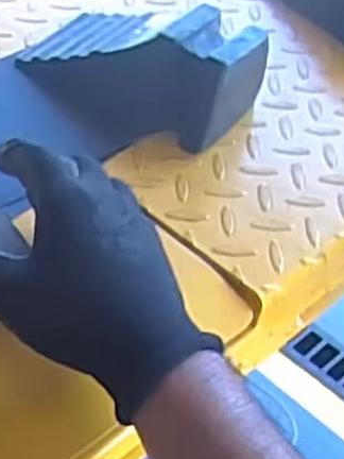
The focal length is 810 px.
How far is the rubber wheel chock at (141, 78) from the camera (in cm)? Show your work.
Endpoints: (16, 56), (256, 99)
True size: about 17.9 cm
Size in pixels = sqrt((256 - 16)^2 + (99 - 56)^2) = 244 px
Distance from the camera = focal length * true size / size in pixels = 810 * 17.9 / 244 = 59.4 cm
